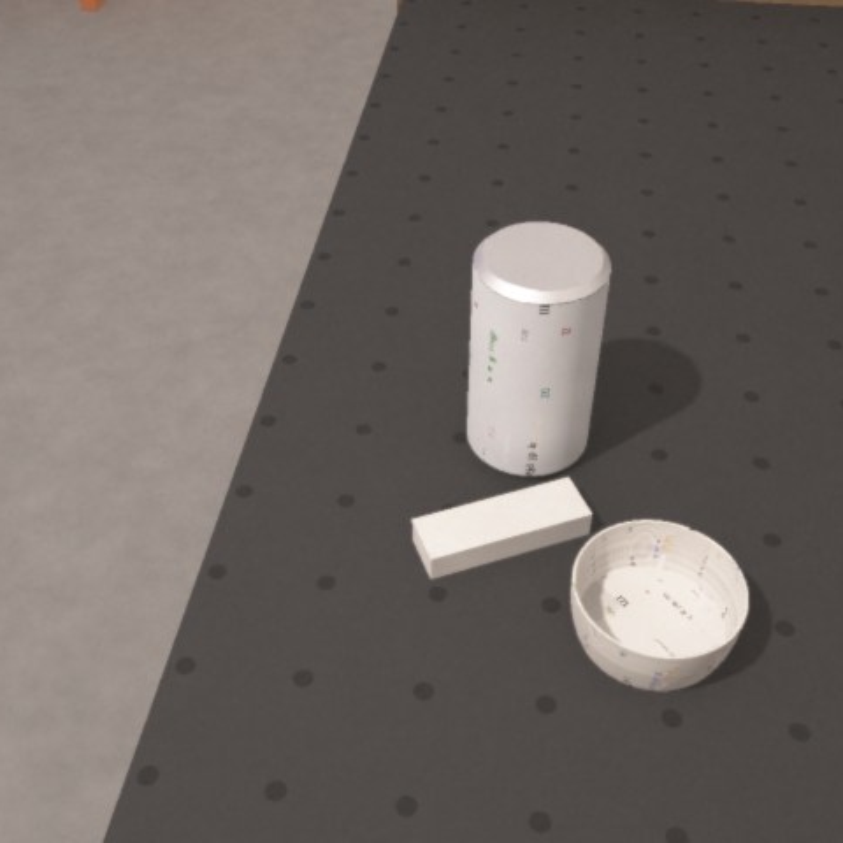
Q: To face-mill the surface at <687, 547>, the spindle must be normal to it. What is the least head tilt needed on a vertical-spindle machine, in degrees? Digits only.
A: 85
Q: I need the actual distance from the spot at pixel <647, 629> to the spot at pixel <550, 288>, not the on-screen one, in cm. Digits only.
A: 16.4
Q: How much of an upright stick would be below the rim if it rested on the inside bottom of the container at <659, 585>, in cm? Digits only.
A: 2.8
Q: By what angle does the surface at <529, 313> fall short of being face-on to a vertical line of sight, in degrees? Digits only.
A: 90
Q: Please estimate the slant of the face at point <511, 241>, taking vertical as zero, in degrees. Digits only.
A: 90
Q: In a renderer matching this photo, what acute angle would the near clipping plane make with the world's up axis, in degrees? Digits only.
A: 43
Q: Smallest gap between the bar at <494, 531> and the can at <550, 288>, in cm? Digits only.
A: 1.4
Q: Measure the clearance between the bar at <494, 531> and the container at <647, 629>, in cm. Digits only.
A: 2.4
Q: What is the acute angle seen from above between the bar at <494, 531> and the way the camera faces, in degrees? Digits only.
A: 71
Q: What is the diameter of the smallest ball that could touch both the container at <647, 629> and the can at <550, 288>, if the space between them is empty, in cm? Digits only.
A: 6.4
